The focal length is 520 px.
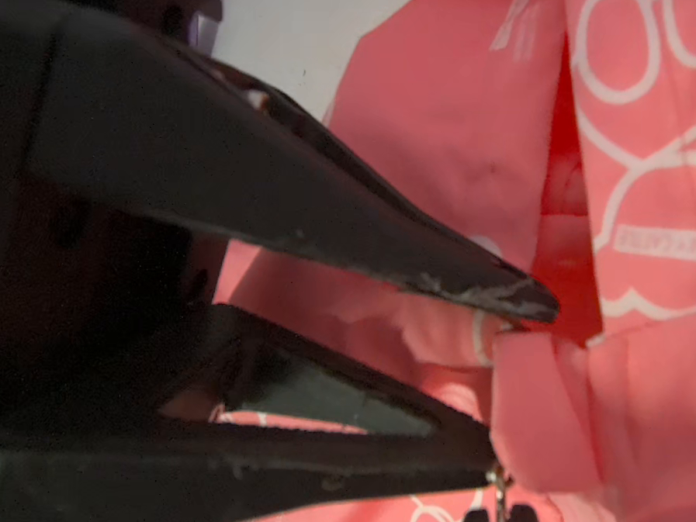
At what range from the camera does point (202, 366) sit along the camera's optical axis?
0.112 m

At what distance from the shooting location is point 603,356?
93mm

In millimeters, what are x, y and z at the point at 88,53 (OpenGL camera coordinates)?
(-33, 26, -82)

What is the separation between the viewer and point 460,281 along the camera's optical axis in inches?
3.67

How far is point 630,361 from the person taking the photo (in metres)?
0.089

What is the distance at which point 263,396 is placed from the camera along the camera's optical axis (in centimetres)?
12.8

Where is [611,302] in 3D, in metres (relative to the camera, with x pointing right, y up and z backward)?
(0.050, -0.008, -0.090)

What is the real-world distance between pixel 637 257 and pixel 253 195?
0.065m

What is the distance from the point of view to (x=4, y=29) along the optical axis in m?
0.082

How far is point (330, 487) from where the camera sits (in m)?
0.098

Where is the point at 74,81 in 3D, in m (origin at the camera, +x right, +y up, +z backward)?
(-0.035, 0.023, -0.082)

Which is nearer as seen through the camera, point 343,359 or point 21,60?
point 21,60

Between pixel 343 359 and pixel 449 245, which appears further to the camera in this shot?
pixel 343 359

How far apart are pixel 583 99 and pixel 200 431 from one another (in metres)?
0.088

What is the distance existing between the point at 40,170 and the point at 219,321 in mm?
46

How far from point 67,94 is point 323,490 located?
69 millimetres

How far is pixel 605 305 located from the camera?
91mm

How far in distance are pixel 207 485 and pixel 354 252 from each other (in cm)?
4.3

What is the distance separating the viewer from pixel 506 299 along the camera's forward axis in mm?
99

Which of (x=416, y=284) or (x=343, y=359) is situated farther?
(x=343, y=359)
